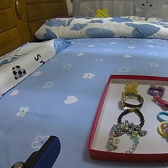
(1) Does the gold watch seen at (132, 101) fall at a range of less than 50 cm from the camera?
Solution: Yes
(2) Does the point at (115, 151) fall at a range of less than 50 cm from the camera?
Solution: Yes
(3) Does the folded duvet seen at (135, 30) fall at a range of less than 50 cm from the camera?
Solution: No
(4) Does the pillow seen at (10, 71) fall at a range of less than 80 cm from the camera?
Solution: Yes
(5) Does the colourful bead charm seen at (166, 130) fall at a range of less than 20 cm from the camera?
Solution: No
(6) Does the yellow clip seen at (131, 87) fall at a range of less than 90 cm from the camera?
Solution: Yes
